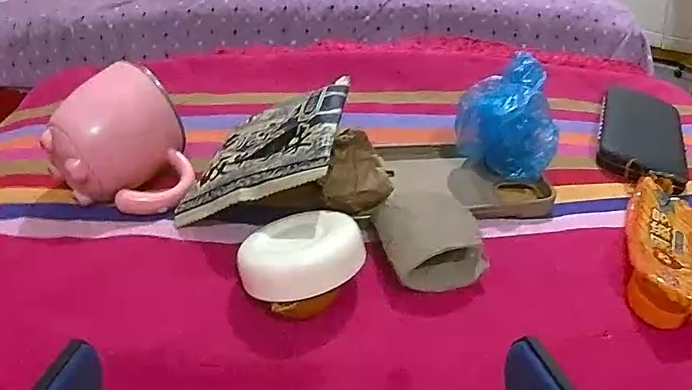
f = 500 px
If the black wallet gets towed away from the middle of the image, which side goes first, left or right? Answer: Right
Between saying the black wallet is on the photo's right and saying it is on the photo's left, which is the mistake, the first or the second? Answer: The second
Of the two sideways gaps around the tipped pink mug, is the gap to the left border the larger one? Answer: No
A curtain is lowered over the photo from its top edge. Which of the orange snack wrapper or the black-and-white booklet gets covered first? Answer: The black-and-white booklet
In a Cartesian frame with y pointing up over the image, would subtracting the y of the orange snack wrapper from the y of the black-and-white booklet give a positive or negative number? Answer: Positive
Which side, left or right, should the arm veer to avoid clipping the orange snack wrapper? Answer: Left
